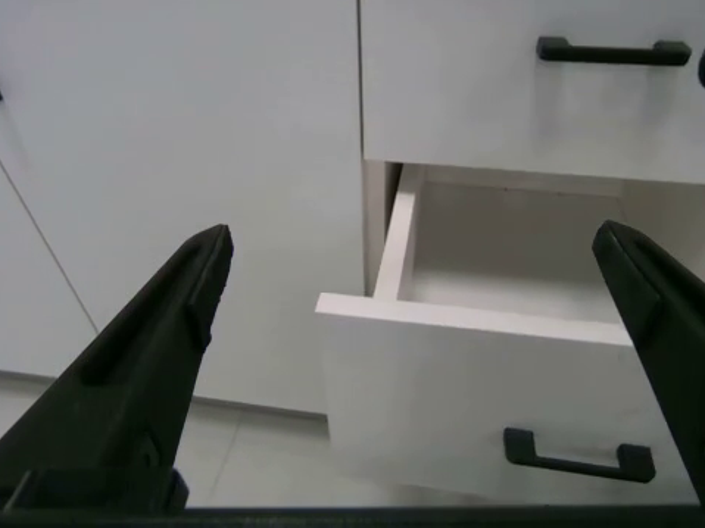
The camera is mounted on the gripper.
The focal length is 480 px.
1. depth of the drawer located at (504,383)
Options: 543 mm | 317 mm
317 mm
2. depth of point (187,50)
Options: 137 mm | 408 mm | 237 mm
408 mm
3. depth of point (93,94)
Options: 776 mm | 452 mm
452 mm
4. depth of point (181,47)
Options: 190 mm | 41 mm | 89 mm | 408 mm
408 mm
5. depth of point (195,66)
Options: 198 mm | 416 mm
416 mm
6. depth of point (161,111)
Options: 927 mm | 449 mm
449 mm
